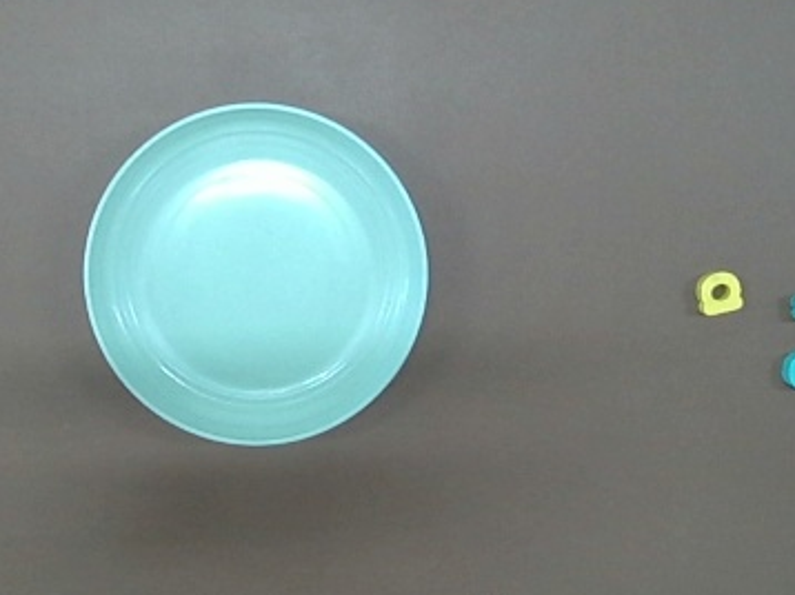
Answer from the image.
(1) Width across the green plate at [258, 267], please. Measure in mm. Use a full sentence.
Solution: The real width of the green plate at [258, 267] is roughly 198 mm.
